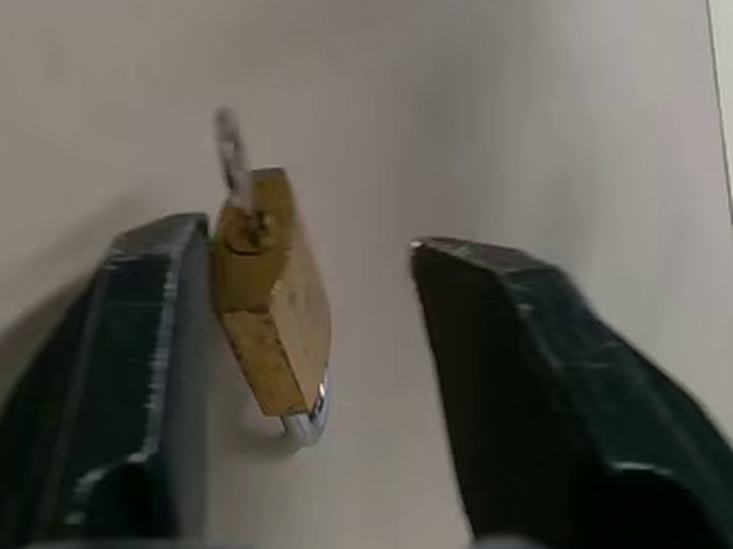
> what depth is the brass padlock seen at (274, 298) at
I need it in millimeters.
I'd estimate 105 mm.
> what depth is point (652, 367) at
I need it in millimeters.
I'd estimate 76 mm.
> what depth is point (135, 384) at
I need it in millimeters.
I'd estimate 69 mm.
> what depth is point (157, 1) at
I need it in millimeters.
I'd estimate 123 mm.
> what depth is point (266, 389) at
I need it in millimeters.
I'd estimate 117 mm.
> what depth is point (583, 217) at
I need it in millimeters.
I'd estimate 220 mm.
